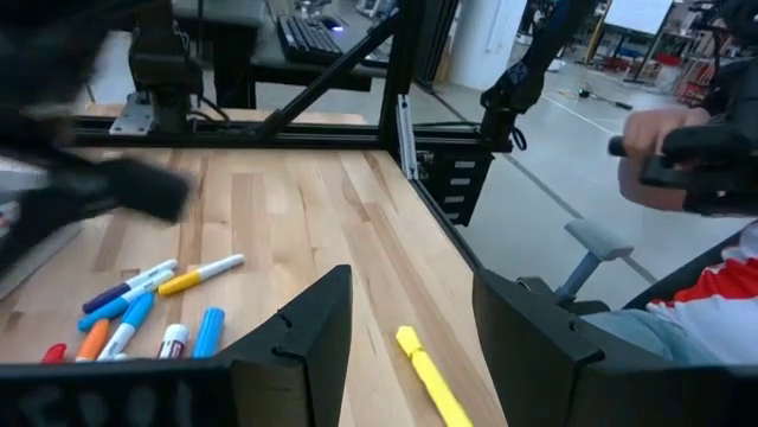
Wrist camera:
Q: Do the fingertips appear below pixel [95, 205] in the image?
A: yes
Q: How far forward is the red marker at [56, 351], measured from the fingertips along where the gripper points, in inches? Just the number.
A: 6.0
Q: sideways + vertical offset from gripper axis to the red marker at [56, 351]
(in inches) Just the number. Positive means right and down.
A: [-10.8, 5.9]
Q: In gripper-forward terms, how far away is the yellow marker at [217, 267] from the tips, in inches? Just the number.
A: 10.8
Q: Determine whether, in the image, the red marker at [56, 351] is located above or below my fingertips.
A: below
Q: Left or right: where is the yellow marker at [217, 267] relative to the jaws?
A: left
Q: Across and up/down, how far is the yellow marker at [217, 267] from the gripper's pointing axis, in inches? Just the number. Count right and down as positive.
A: [-7.5, 5.4]
